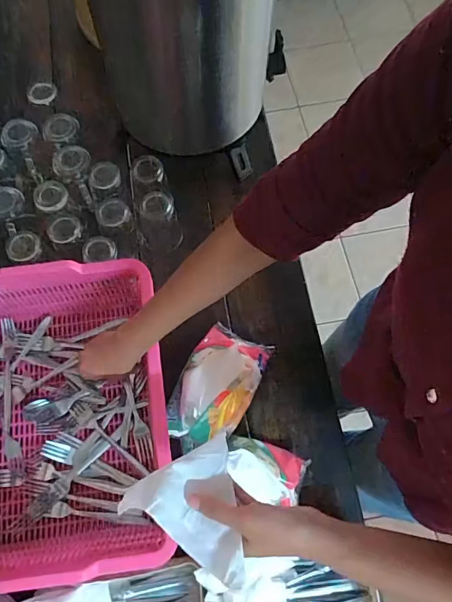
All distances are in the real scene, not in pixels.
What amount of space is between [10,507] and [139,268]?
38.2 centimetres

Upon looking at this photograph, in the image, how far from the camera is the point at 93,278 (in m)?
0.602

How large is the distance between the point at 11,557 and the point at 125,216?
494 mm

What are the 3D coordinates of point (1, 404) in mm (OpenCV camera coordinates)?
(-344, 159, 618)

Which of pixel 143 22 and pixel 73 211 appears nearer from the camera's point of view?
pixel 143 22

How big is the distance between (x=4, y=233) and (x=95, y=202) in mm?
157

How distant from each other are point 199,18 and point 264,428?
1.789 feet

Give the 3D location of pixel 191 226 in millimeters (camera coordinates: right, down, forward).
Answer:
(-67, -133, 788)

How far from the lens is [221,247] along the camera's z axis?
0.463m

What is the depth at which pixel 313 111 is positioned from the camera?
68.55 inches

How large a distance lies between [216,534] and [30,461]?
0.338 metres

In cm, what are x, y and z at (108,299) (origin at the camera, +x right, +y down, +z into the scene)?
(-18.8, 0.0, 66.3)

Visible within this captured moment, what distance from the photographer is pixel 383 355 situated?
0.471 m

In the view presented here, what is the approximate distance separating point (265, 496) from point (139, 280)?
349 millimetres

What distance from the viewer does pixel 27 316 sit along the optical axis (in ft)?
2.149

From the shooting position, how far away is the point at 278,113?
1659 mm

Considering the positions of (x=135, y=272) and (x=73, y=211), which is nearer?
(x=135, y=272)

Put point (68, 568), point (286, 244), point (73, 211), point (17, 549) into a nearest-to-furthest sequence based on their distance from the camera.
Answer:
point (286, 244), point (68, 568), point (17, 549), point (73, 211)

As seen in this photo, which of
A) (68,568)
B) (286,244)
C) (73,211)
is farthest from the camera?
(73,211)

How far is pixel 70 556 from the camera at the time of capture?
0.499 meters

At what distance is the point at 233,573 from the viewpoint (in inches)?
14.06

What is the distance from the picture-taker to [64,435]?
0.598m

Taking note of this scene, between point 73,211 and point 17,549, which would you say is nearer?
point 17,549
